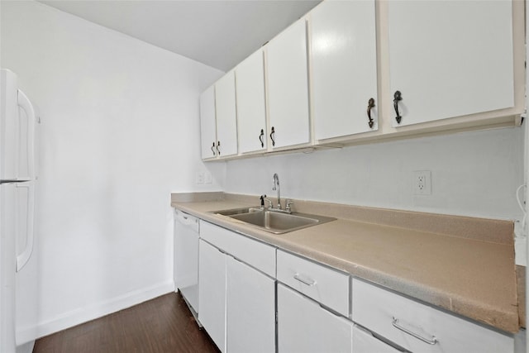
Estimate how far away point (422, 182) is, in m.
1.13
